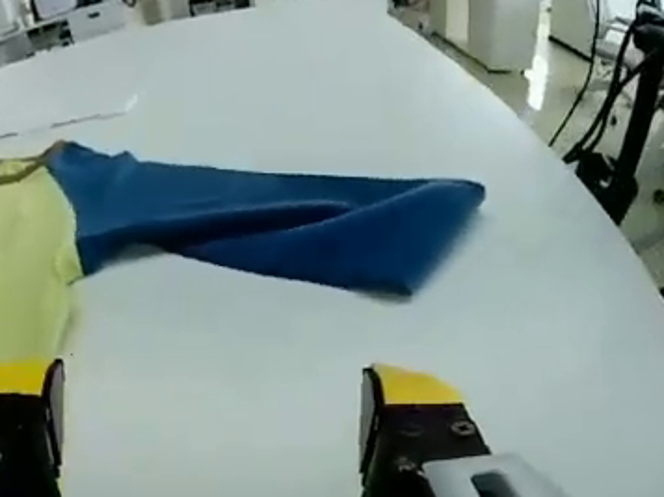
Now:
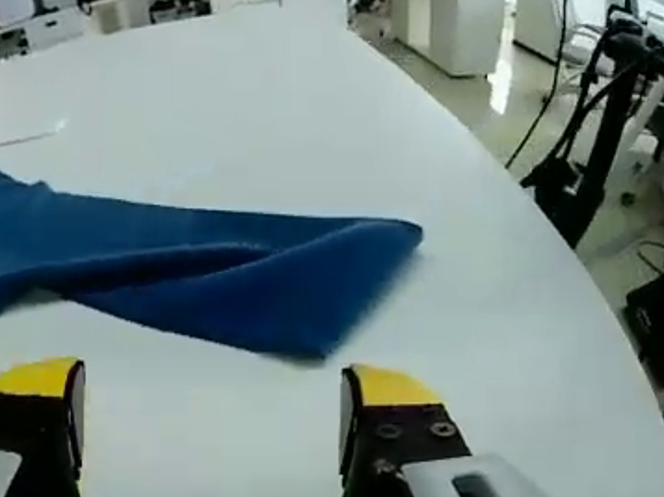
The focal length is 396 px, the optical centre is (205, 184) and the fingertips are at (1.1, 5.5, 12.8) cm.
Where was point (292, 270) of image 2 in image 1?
[377, 221]
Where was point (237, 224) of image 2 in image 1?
[320, 185]
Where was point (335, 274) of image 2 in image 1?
[414, 225]
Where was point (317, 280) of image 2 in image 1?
[398, 229]
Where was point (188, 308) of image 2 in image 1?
[285, 255]
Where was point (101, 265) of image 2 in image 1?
[197, 221]
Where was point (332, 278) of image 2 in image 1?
[411, 228]
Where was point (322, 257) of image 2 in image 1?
[400, 212]
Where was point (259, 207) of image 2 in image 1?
[336, 173]
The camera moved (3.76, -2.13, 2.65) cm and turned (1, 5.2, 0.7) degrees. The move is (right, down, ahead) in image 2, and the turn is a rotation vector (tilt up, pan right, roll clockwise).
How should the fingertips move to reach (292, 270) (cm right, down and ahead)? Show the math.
In image 1: (377, 221)
Lens distortion: too large to triangulate
Estimated depth: about 20.7 cm
Right of the camera: about 4.7 cm
Down from the camera: about 4.7 cm
Offset = (right, down, depth) - fingertips = (4.7, 4.7, 20.7) - (1.1, 5.5, 12.8) = (3.6, -0.8, 7.9) cm
Between the fingers? no
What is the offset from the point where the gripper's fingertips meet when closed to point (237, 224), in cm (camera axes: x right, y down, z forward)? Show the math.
In image 1: (320, 185)
Lens distortion: too large to triangulate
Estimated depth: about 26.8 cm
Right of the camera = (x - centre x) * depth / focal length = (237 - 205) * 26.8 / 396 = 2.2 cm
Down from the camera = (y - centre y) * depth / focal length = (224 - 184) * 26.8 / 396 = 2.7 cm
Offset = (right, down, depth) - fingertips = (2.2, 2.7, 26.8) - (1.1, 5.5, 12.8) = (1.1, -2.8, 14.0) cm
Between the fingers? no
